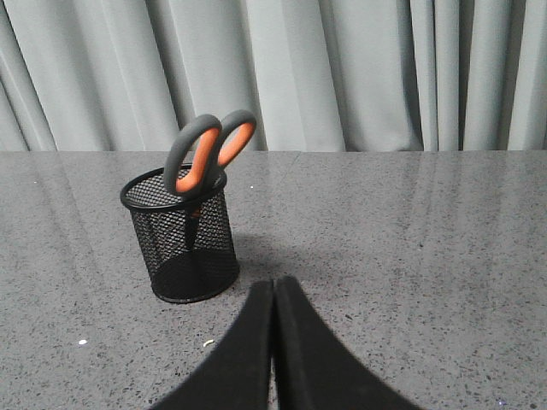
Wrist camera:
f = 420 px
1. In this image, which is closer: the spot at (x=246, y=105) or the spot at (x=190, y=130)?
The spot at (x=190, y=130).
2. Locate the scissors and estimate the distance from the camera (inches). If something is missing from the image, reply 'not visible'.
(x=208, y=152), 11.2 inches
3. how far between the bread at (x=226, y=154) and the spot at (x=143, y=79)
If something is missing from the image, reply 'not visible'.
not visible
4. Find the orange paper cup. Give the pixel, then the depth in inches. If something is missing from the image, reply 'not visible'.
not visible
